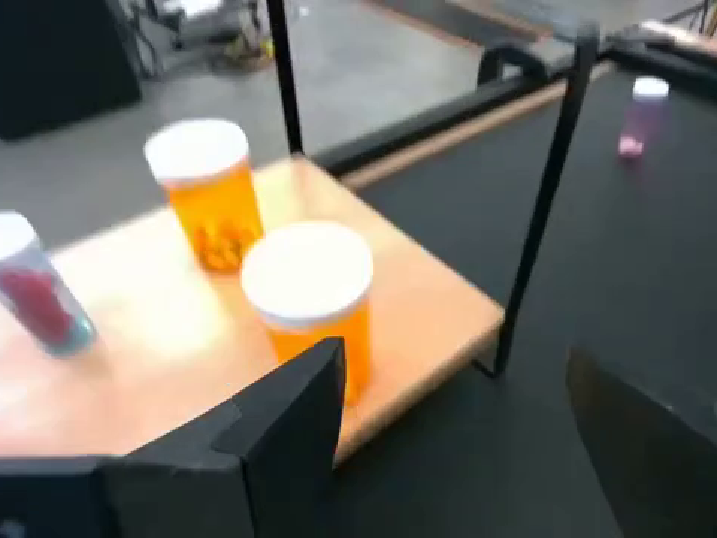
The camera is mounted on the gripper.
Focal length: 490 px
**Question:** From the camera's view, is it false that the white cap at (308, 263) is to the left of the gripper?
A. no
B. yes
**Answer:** A

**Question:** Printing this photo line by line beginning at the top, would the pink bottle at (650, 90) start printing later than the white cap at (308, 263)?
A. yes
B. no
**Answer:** B

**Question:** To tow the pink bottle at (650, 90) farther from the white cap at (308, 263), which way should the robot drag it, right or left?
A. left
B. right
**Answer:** B

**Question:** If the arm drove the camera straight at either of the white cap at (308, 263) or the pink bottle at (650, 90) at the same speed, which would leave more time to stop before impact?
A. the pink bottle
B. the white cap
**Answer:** A

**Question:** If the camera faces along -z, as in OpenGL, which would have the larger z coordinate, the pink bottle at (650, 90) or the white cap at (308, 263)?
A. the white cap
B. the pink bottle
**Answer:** A

